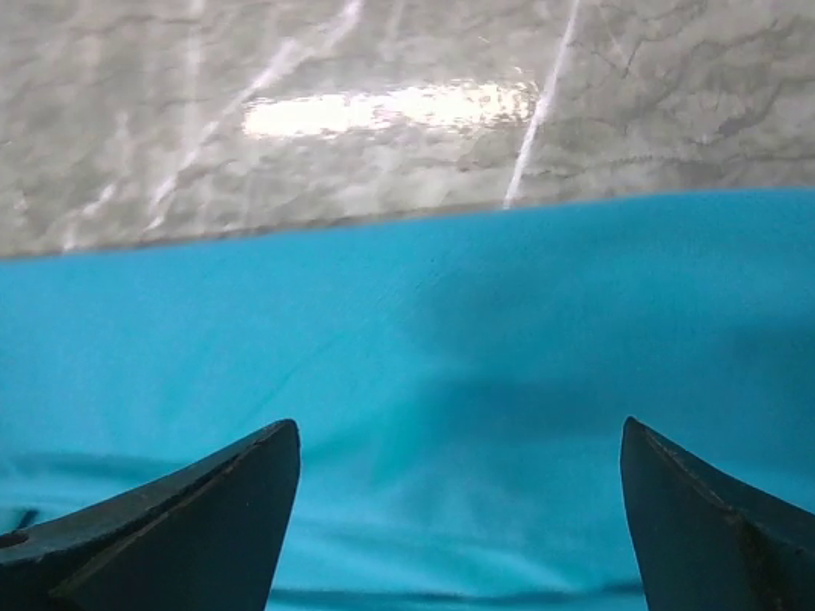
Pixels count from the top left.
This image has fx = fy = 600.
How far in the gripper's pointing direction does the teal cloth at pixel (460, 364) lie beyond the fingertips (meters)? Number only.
0.036

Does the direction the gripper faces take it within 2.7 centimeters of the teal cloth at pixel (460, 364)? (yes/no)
Yes

